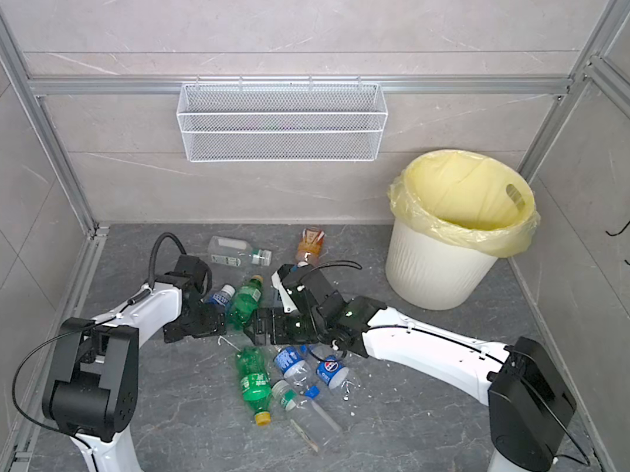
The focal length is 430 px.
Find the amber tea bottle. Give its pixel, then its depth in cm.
(311, 239), 112.2 cm
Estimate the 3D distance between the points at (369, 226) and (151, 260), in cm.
69.7
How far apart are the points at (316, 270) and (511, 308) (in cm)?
65.8
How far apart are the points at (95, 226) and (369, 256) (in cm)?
79.2
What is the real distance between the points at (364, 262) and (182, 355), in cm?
52.5
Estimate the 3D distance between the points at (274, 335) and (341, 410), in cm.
26.9
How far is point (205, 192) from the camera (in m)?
1.186
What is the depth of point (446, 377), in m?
0.537
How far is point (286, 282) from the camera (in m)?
0.687
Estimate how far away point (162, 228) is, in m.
1.223
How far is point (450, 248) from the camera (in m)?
0.844
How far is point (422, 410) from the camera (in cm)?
89.0
